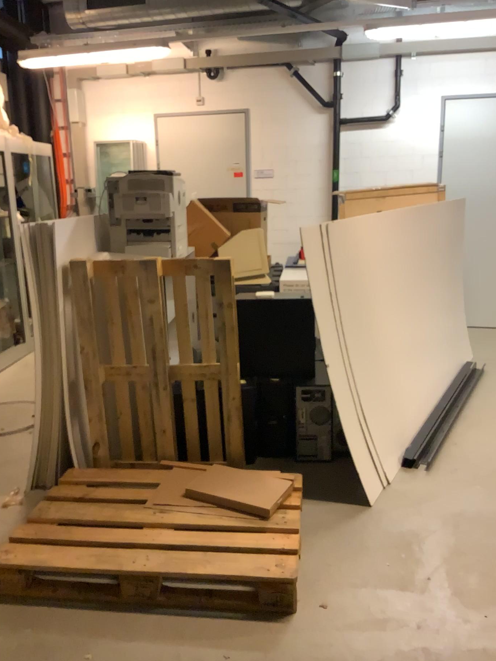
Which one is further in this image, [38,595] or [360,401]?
[360,401]

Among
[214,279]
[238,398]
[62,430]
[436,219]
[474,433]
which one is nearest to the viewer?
[214,279]

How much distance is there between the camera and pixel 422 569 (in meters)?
2.37

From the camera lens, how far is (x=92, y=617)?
7.04ft

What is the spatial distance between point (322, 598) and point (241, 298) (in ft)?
5.47

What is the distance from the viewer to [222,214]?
4.75 metres

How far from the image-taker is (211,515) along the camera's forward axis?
2.51m

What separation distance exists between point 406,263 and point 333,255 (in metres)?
1.11

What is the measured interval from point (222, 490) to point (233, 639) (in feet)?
2.35

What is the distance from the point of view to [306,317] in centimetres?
327

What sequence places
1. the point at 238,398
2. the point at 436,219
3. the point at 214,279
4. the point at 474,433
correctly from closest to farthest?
the point at 214,279 → the point at 238,398 → the point at 474,433 → the point at 436,219

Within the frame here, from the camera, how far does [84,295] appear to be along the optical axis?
2990 mm

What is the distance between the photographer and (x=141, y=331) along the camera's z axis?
10.00 feet

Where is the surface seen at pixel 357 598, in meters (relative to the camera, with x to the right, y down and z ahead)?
(0.42, 1.02, 2.21)

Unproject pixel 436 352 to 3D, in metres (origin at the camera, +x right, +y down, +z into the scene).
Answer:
(1.41, 0.16, 4.35)

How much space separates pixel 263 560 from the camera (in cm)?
226

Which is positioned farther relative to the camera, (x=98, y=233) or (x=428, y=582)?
(x=98, y=233)

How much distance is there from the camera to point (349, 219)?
3225mm

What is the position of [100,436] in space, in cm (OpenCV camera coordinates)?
(-80, 57, 316)

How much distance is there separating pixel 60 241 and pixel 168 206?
0.79 meters

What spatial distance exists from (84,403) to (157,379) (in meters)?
0.40

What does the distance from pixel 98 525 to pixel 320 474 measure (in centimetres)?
124
